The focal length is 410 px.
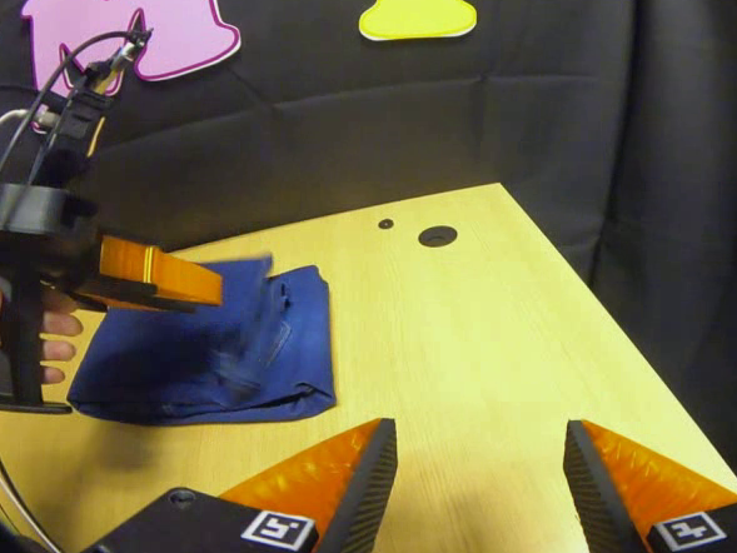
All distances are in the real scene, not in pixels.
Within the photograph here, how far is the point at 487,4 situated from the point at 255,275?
0.532 meters

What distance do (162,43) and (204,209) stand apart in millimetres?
322

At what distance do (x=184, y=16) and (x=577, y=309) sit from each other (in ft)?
2.154

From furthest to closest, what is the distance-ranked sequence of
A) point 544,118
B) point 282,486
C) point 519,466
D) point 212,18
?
point 544,118 > point 212,18 > point 519,466 > point 282,486

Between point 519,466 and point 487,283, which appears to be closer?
point 519,466

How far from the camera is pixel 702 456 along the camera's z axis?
211 millimetres

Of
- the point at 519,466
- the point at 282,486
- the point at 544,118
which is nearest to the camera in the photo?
the point at 282,486

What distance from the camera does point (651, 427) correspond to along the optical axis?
0.256 meters

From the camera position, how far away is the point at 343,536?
0.074 metres

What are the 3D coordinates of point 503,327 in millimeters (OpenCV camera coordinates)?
(141, 62, 403)

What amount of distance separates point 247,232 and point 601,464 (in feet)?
2.228

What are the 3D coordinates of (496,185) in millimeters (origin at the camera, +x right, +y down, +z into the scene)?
(218, -180, 654)

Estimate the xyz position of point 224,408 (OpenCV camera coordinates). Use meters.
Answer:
(-0.154, 0.151, 0.375)

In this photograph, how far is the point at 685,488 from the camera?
67 mm

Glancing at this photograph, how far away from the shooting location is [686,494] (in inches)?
2.50

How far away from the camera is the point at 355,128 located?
562 mm

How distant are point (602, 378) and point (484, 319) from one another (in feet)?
0.483

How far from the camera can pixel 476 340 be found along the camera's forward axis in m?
0.398

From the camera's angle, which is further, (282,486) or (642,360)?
(642,360)

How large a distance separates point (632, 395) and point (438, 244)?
1.137 feet

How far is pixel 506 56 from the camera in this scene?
48.3cm

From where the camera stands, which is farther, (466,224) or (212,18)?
(466,224)

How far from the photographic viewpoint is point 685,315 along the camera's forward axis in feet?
1.900
